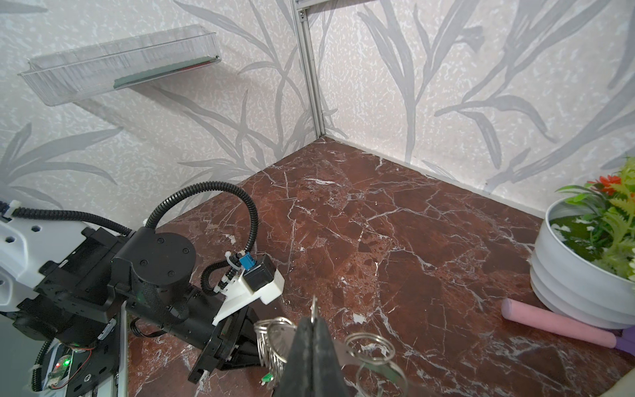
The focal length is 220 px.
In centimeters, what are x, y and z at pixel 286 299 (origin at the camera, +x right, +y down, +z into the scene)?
(-4.0, 16.6, 39.9)

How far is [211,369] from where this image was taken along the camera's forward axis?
256mm

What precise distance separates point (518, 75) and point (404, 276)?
376 mm

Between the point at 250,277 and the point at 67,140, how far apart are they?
60.9 centimetres

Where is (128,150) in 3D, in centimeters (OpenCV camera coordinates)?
(-49.0, -12.5, 60.5)

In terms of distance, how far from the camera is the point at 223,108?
0.698 m

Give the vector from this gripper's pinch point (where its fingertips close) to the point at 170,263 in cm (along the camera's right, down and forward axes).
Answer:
(-14.3, 1.1, 13.7)

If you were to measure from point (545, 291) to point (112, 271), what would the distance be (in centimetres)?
51.8

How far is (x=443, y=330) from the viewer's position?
31.4cm

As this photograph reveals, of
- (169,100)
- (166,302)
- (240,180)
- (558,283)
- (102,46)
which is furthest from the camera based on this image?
(240,180)

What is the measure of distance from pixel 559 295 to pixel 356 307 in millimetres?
255

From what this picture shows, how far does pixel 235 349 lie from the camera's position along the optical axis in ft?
0.964

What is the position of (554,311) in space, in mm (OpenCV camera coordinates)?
(328, 139, 297)

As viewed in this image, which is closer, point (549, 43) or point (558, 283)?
point (558, 283)

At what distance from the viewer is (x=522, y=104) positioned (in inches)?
15.59

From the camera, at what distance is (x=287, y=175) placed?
2.310 ft

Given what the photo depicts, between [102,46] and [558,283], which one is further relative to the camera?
[102,46]

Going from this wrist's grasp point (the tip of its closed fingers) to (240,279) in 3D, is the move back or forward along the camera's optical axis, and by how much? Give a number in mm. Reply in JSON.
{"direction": "forward", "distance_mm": 175}

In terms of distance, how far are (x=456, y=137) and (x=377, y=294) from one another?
386mm

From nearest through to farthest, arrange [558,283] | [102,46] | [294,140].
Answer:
[558,283] → [102,46] → [294,140]

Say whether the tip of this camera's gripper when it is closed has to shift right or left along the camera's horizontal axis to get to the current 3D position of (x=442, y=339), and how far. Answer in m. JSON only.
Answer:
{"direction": "right", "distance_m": 0.184}

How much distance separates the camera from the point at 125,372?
1.193 feet

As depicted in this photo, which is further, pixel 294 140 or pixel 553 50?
pixel 294 140

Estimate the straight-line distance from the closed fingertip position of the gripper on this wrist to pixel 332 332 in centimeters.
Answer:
28.7

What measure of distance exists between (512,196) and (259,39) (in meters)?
0.764

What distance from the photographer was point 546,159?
0.404m

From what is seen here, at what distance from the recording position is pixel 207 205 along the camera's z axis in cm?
67.6
